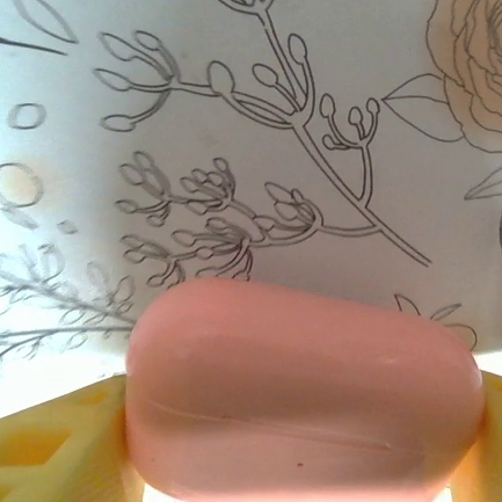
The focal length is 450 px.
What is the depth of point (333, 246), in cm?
9.0
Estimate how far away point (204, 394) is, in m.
0.07
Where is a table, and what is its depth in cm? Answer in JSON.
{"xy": [262, 63], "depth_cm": 7.5}
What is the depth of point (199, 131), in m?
0.08
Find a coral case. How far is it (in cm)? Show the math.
Location: (305, 350)
Opposite edges: (126, 390), (482, 390)
Span in the image = 482 - 126 = 356 px
Physical span ≈ 5.9 cm
Distance from the camera = focal length · physical span / span in the image = 450 · 5.9 / 356 = 7.5 cm
